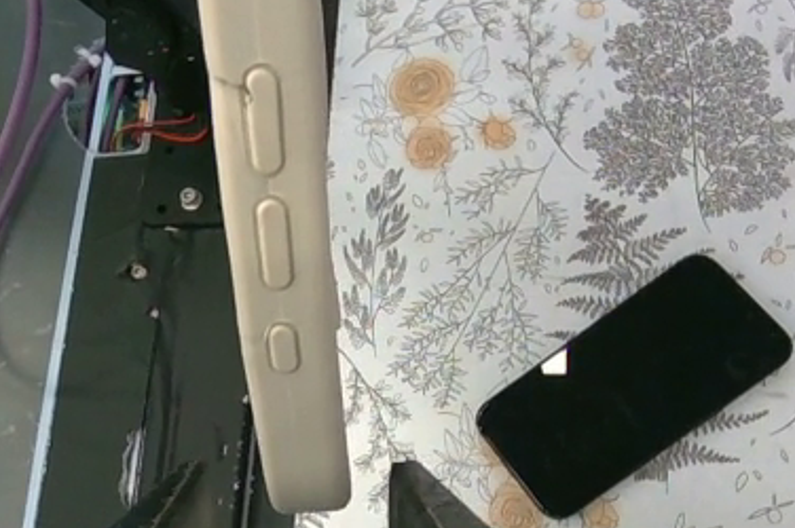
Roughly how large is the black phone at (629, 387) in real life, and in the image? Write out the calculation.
Actual span ≈ 14.5 cm
Endpoints: (513, 472), (751, 299)
Span in the image = √((751 - 513)² + (472 - 299)²) = 294 px
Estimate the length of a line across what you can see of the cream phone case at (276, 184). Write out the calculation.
Actual span ≈ 1.2 cm
Endpoints: (221, 189), (324, 181)
Span in the image = √((324 - 221)² + (189 - 181)²) = 103 px
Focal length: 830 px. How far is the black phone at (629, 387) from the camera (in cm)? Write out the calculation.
Distance = focal length × actual span / span in the image = 830 × 14.5 / 294 = 40.9 cm
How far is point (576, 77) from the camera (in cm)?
47.0
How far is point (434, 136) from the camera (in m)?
0.482
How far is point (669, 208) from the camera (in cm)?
43.8
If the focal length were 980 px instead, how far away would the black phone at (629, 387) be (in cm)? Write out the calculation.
Distance = focal length × actual span / span in the image = 980 × 14.5 / 294 = 48.3 cm
